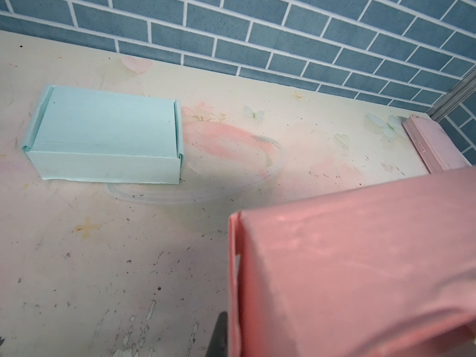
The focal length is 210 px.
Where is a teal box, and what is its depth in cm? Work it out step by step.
Position in the image: (98, 135)
Edge pixels: (100, 181), (107, 91)
Size in the image = √((107 - 100)² + (181 - 91)²) = 90 px
Actual size ≈ 11.3 cm
Depth = focal length × actual size / size in the image = 210 × 11.3 / 90 = 26.4 cm
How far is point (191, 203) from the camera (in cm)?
27.7
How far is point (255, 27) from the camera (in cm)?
43.0
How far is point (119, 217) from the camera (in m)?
0.244
